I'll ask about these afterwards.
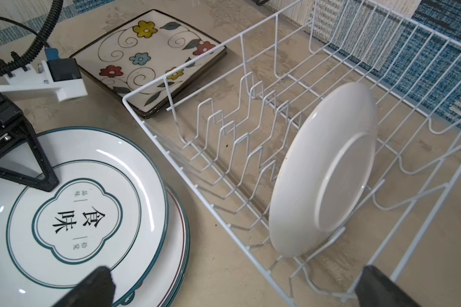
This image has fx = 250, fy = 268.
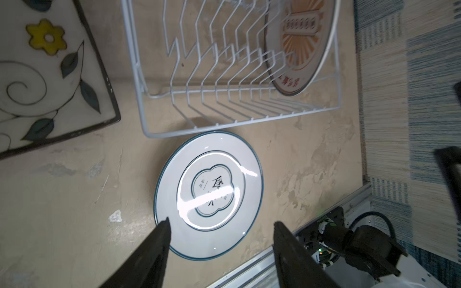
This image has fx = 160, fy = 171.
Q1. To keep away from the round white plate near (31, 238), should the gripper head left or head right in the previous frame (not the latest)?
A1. right

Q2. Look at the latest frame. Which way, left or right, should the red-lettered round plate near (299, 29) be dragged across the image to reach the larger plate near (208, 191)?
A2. left

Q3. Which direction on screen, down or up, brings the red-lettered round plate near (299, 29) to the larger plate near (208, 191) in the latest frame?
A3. down

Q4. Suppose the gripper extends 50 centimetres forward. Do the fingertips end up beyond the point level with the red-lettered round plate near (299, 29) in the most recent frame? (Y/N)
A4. Y

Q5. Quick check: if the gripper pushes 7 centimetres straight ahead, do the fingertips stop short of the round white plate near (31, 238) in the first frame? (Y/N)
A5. Y

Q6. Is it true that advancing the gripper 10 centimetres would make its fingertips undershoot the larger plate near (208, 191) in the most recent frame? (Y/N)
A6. Y

